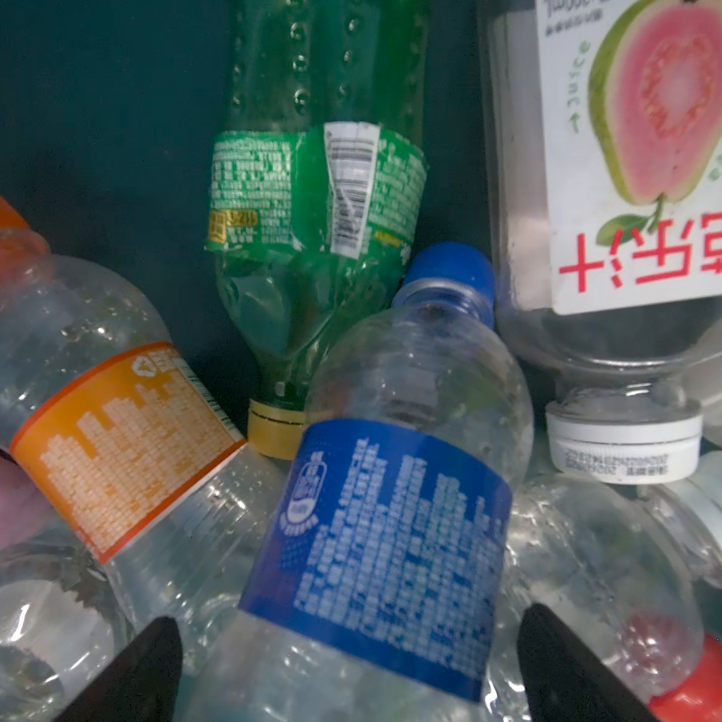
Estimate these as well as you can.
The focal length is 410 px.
Suppose someone exchanges the positions of the guava-label bottle at pixel <634, 121> and the orange-label bottle at pixel <131, 438>; where would the guava-label bottle at pixel <634, 121> sit relative to the orange-label bottle at pixel <131, 438> in the photo, right or left?
left
For an observer opposite the camera and looking at it, does the orange-label bottle at pixel <131, 438> appear to the right of the guava-label bottle at pixel <634, 121>?
yes
If detections are sorted by top-left-origin y in descending order, which comes first, the guava-label bottle at pixel <634, 121> or the orange-label bottle at pixel <131, 438>?
the orange-label bottle
